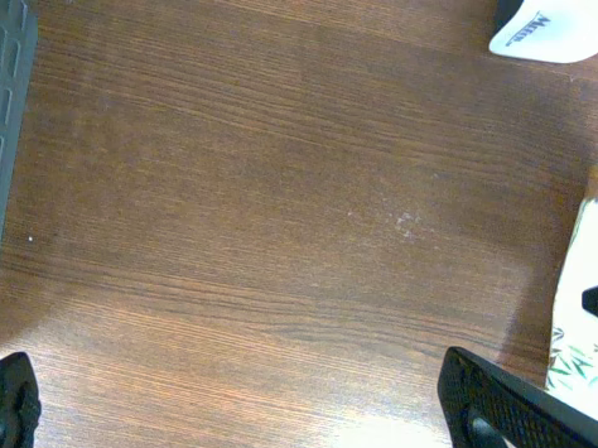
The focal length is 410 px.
Work out how far left or right the white tan-capped plastic tube at (594, 359) is from the claw. In centimetres, please. A rough figure will do. Count right as positive.
=> +30
How far does the arm still need to advance before the fingertips are even with the white tan-capped plastic tube at (594, 359) (centimetres)? A rough figure will do.
=> 19
